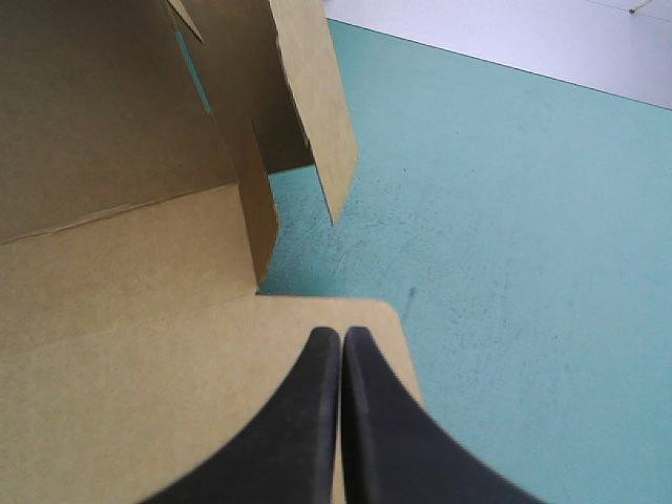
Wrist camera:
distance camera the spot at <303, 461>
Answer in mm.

68 mm from the camera.

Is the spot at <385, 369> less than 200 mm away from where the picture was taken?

Yes.

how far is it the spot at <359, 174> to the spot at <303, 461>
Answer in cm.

My estimate is 49.0 cm.

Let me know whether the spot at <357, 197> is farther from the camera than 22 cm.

Yes.

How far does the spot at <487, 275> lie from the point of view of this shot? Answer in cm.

The depth is 49.8 cm.

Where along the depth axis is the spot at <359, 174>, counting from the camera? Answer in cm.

It's roughly 55.0 cm from the lens.

